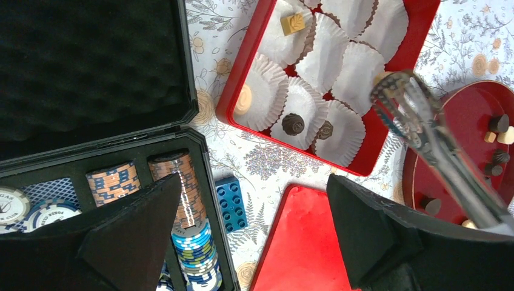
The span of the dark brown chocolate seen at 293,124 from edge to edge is three centimetres.
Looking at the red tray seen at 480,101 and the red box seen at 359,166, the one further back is the red tray.
